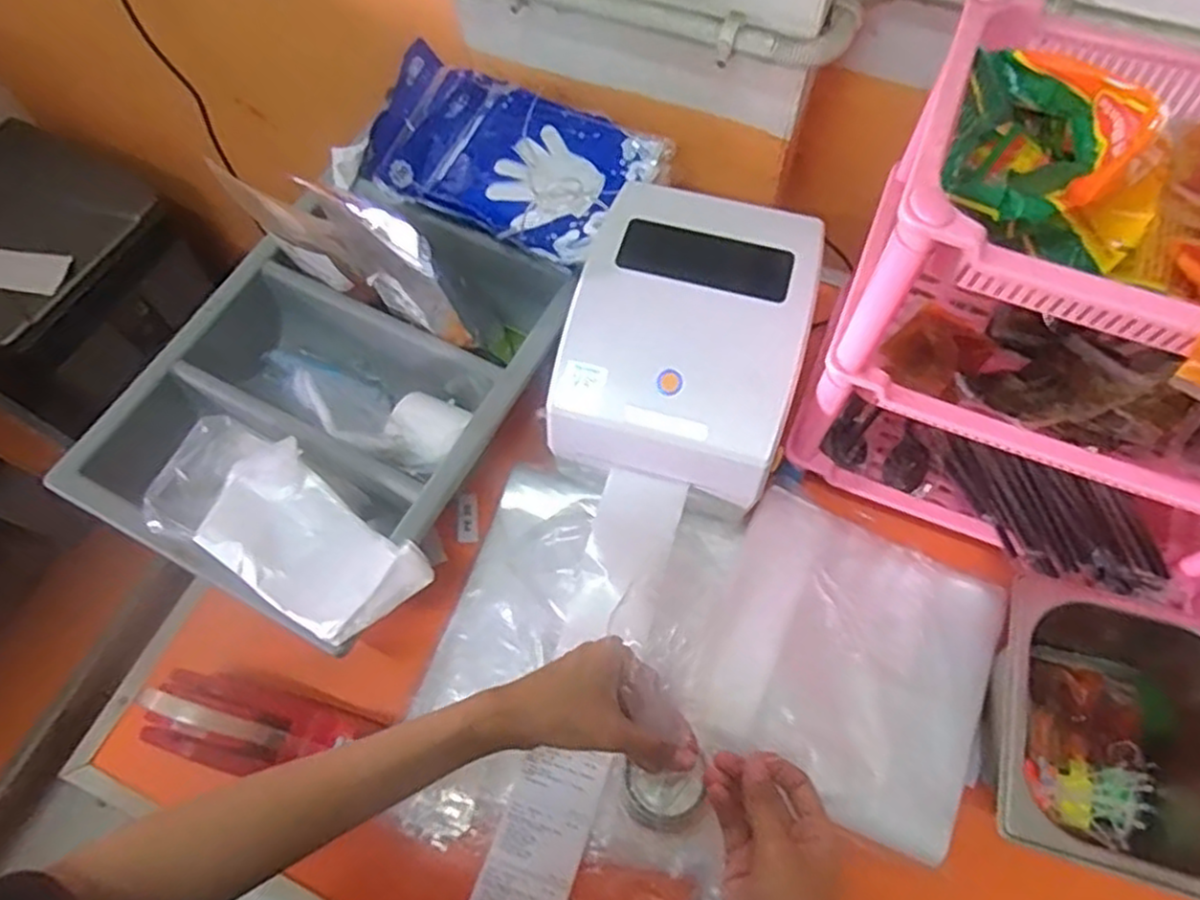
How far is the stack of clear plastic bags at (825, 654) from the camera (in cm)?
55.8
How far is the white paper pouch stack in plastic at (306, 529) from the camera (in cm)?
53.6
